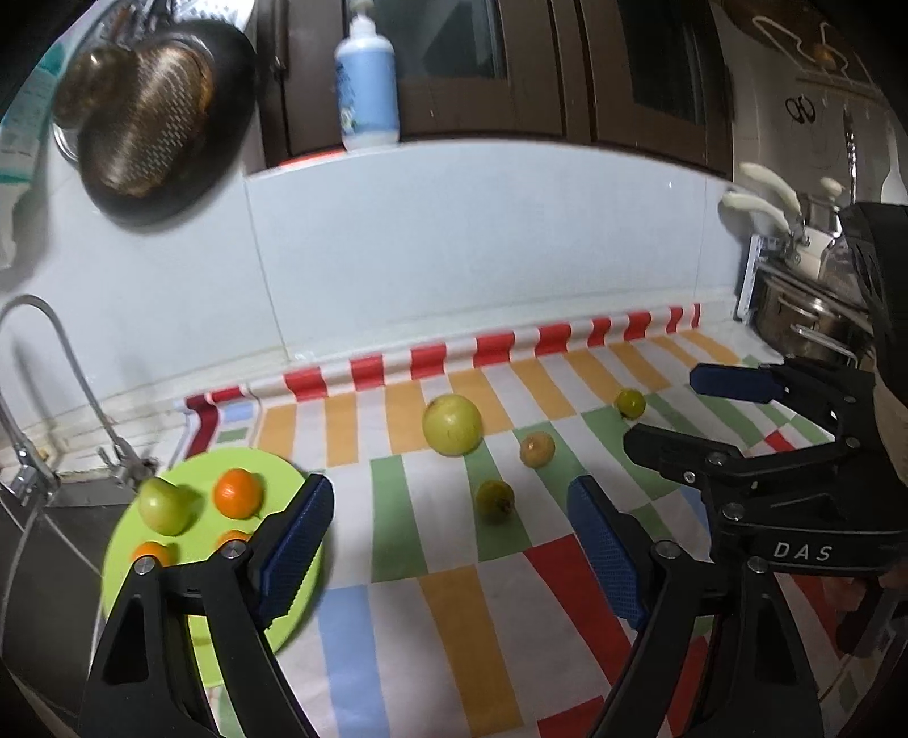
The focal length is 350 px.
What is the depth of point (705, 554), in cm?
17.4
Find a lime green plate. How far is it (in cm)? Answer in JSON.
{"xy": [203, 470], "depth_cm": 25.9}
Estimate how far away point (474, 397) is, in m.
0.352
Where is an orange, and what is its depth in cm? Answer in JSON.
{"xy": [238, 490], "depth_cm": 21.6}
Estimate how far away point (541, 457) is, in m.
0.258
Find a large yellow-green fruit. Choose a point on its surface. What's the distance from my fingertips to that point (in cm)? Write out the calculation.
Where the fingertips would meet: pixel (449, 476), depth ~ 13.1 cm
Large yellow-green fruit: pixel (452, 421), depth ~ 26.7 cm
Ahead = object depth - fingertip depth = 26.7 - 13.1 = 13.6 cm
Right of the fingertips ~ 0.2 cm
Down from the fingertips ~ -0.7 cm
Distance = sqrt(ahead**2 + right**2 + down**2) = sqrt(13.6**2 + 0.2**2 + (-0.7)**2) = 13.6 cm
